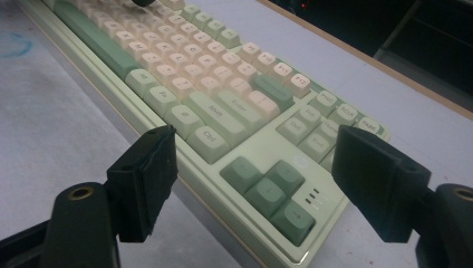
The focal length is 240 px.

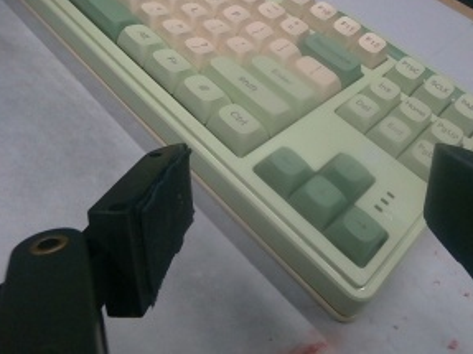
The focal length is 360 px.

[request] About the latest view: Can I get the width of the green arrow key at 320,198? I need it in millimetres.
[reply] 16 millimeters
